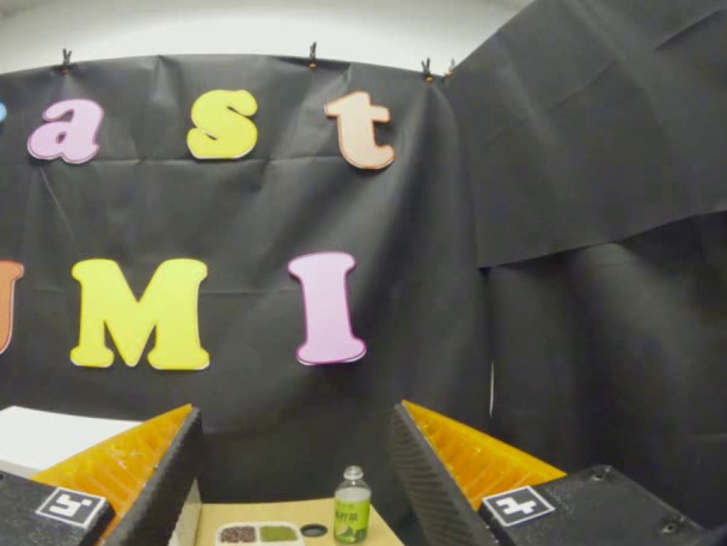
* **more remote of the surface at (512, 275) and the compartmented tray at (258, 543):** The surface at (512, 275)
* **the green-labelled bottle at (352, 515) camera depth:** 537 mm
* **sensor-to-surface at (341, 17) distance:** 1334 mm
